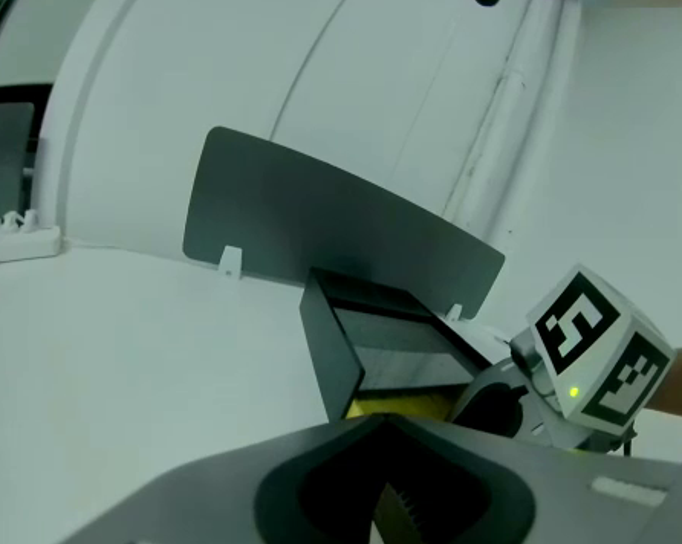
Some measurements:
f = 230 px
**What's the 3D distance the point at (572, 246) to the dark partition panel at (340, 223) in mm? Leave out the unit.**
811

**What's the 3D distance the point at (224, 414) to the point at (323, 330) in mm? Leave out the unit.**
129

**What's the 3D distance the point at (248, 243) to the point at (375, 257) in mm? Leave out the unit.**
262

